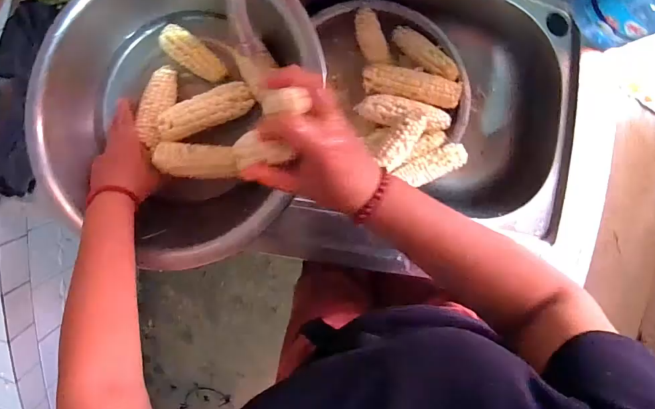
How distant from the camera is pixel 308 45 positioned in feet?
1.346

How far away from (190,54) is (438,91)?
356 mm

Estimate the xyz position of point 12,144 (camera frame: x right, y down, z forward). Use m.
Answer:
(-0.513, -0.115, 0.532)

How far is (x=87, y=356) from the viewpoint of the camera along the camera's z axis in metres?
0.300

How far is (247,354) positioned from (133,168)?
1.093 m

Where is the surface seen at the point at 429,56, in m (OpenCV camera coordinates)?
(0.160, -0.231, 0.600)

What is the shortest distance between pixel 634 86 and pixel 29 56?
1.745 metres

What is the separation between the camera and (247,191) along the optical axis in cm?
64.6

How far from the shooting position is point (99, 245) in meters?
0.375

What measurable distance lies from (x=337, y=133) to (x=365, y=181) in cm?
5.0

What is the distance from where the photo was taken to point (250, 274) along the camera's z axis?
4.580 feet

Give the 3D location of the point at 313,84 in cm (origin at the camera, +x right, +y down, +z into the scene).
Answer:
(-1.1, -10.3, 34.5)

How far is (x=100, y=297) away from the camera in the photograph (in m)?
0.340

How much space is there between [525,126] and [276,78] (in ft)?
1.582

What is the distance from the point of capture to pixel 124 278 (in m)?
0.369

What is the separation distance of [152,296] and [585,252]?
1.307 metres

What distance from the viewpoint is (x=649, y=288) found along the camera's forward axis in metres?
1.366

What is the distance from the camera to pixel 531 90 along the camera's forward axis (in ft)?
2.047
